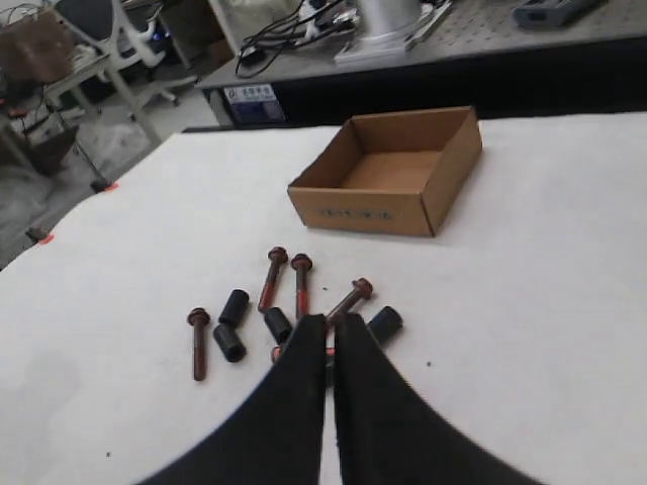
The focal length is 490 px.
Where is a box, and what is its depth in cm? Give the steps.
Position in the image: (364, 214)
Edge pixels: (290, 185), (473, 169)
Apparent span = sqrt((473 - 290)**2 + (185 - 169)**2) = 184 px
Actual span ~ 18.2 cm
Distance from the camera = focal length * actual span / apparent span = 490 * 18.2 / 184 = 48.5 cm
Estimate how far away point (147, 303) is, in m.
0.510
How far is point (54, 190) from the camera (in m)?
2.297
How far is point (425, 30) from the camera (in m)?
0.682
